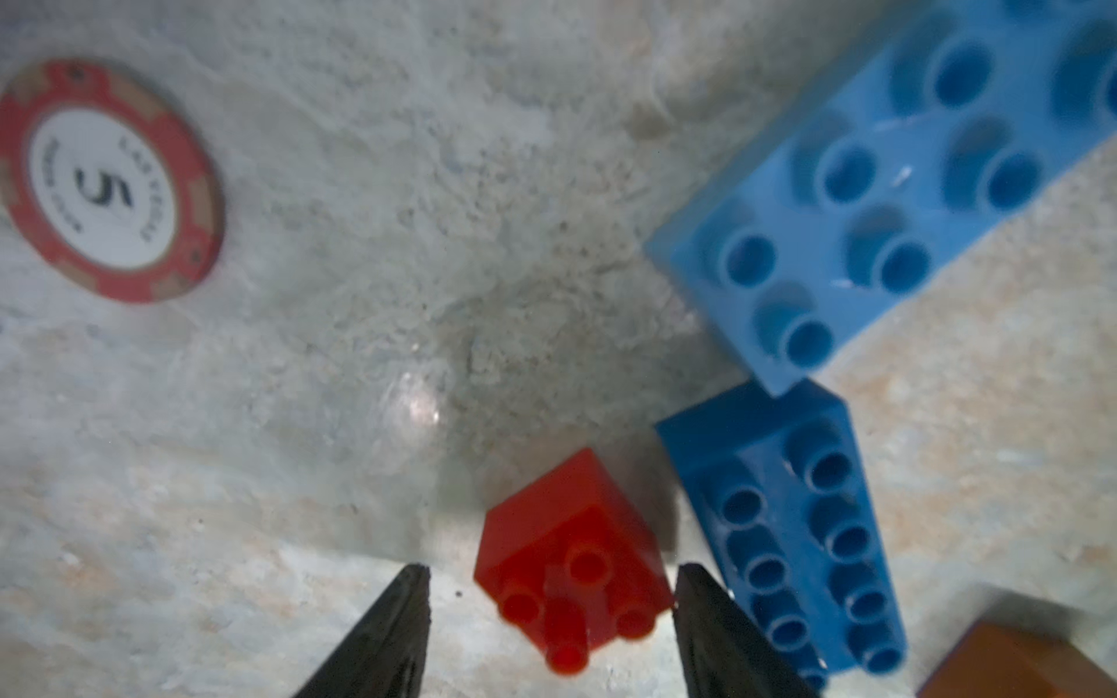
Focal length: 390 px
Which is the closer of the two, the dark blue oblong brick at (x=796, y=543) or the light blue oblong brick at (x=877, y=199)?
The light blue oblong brick

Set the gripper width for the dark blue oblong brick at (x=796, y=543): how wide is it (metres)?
0.031 metres

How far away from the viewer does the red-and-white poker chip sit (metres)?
0.074 metres

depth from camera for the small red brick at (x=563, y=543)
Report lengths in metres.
0.077 metres

